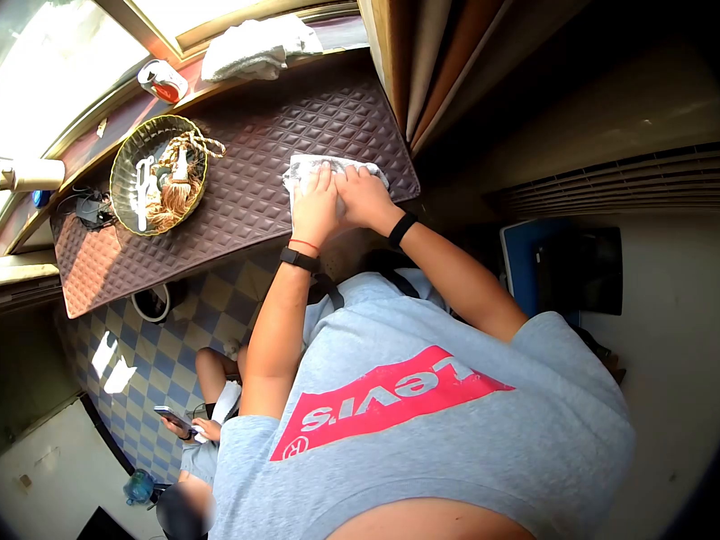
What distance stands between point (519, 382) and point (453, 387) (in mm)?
68

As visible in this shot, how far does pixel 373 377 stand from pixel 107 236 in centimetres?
73.6

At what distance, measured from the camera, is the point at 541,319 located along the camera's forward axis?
0.267 metres

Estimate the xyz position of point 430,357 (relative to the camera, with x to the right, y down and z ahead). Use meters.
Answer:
(0.078, 0.095, 0.285)

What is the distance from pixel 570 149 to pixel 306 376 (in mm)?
688

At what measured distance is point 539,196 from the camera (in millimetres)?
616

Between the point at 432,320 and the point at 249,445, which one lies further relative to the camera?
the point at 432,320

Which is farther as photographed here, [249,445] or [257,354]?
[257,354]

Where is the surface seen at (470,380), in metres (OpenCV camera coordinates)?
(0.103, 0.101, 0.226)

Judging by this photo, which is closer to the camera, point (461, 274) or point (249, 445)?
point (249, 445)

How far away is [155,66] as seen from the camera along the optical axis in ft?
0.946

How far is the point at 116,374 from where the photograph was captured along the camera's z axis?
1.438m

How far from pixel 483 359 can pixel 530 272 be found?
30.87 inches

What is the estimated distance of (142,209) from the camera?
44.0 cm

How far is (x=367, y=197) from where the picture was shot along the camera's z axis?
466 mm

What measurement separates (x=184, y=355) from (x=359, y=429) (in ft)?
5.693

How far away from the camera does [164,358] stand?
57.87 inches

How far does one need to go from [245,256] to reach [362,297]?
1072 millimetres

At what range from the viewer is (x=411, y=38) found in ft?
0.703

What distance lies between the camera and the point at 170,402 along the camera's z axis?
1505 mm

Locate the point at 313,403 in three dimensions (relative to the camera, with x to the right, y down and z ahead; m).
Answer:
(-0.053, 0.156, 0.293)
